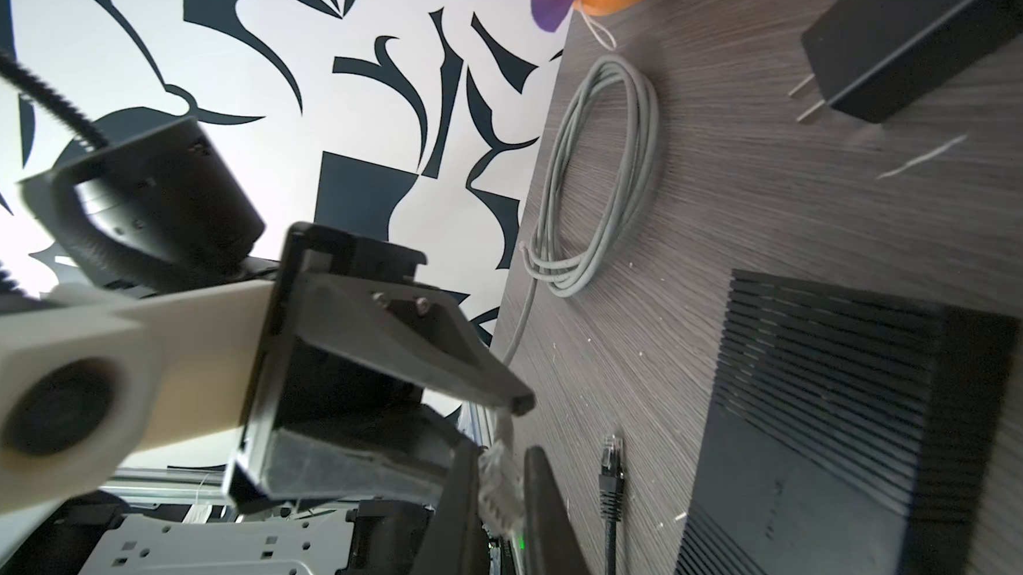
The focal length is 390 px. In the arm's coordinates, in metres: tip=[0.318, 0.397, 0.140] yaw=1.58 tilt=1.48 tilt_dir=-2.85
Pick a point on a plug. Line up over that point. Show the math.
Plug: at (499, 483)
Going straight down, the gripper lands at: (807, 499)
Error right in the image: about 0.010 m (measured parallel to the ground, though from here the point appears left of the landing spot)
Error up in the image: about -0.007 m (measured parallel to the ground, though from here the point appears above the landing spot)
Image right, in the arm's axes = (cos(yaw), sin(yaw)) = (cos(1.58), sin(1.58)) = (-0.009, 1.000)
Image up, in the arm's axes = (-sin(yaw), cos(yaw)) = (-1.000, -0.009)
Move = error right * image right + error up * image up = 0.010 * (-0.009, 1.000) + (-0.007) * (-1.000, -0.009) = (0.007, 0.010) m
Goal = tip + move = (0.318, 0.397) + (0.007, 0.010) = (0.325, 0.407) m
Distance to move = sqrt(0.007^2 + 0.010^2) = 0.012 m
Already lined up (within 0.02 m)? 0.012 < 0.02, so yes
